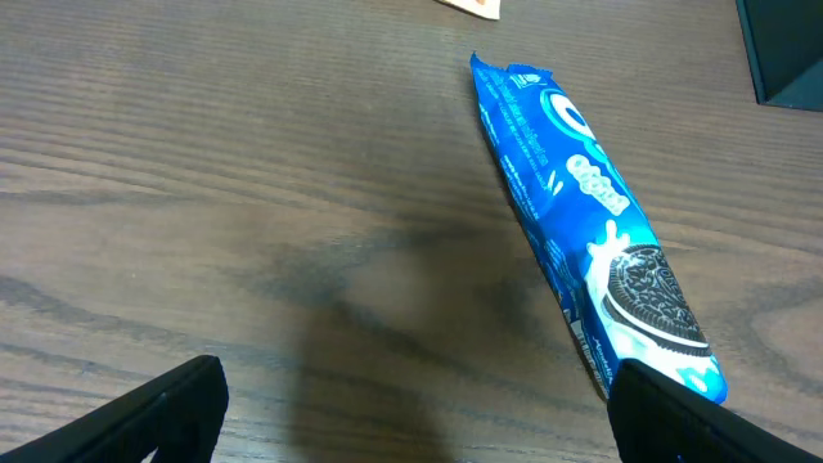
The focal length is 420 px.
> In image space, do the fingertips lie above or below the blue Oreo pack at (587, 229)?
below
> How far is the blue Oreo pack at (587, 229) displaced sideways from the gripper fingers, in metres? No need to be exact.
0.07 to the right
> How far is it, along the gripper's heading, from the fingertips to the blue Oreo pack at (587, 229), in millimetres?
83
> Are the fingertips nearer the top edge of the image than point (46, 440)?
yes
